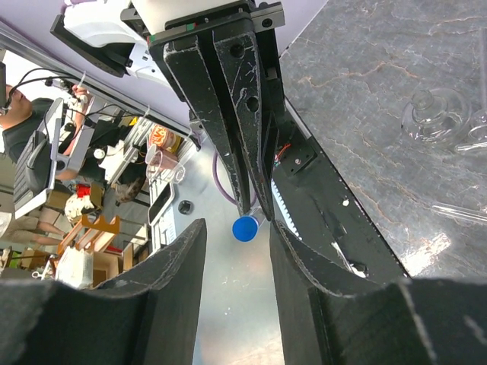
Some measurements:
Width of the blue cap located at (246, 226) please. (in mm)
14 mm.
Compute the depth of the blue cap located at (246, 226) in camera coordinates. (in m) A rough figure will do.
0.16 m.
